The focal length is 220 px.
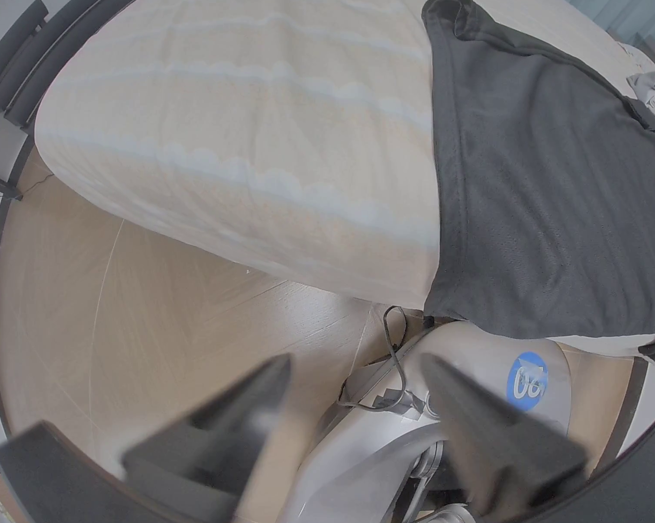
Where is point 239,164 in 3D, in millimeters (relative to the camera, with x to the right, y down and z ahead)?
(-54, -57, 124)

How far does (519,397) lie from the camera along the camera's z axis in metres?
0.235

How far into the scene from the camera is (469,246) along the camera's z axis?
11.3 cm

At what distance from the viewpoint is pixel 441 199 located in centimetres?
11.1

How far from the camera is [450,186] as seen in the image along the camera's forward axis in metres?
0.111

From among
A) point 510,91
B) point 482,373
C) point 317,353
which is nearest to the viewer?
point 510,91

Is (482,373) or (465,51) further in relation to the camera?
(482,373)

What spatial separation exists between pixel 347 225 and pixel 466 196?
72mm

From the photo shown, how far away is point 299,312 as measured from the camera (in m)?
0.523

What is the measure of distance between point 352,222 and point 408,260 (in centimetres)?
4.2

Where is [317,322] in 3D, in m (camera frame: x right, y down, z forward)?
(-0.026, 0.143, 0.520)

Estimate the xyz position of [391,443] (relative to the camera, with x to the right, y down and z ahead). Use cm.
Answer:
(7.9, 24.9, 24.9)

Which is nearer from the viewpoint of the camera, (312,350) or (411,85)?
(411,85)

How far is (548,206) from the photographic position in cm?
10.2

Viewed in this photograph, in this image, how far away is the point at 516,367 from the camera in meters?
0.246

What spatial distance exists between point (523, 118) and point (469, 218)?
0.103 meters

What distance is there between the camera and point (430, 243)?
118mm

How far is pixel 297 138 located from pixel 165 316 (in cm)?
62.3

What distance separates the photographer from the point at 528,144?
0.105 meters

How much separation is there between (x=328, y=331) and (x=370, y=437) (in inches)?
10.83

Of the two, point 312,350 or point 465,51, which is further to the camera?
point 312,350

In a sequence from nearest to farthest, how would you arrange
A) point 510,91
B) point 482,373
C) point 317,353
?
point 510,91, point 482,373, point 317,353
